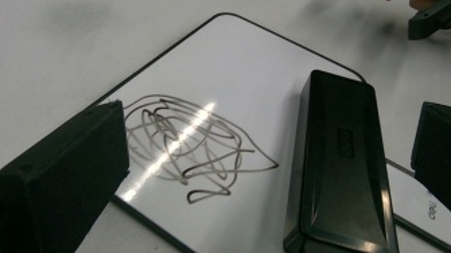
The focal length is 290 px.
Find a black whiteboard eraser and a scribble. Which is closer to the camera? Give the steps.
Black whiteboard eraser: at (339, 221), depth ~ 13.8 cm
Scribble: at (190, 147), depth ~ 18.5 cm
Compare the depths: 13.8 < 18.5
Answer: black whiteboard eraser
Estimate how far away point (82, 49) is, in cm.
23.2
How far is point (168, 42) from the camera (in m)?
0.258
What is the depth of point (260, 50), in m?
0.268
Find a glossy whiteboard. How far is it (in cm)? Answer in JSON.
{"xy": [210, 98], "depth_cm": 21.6}
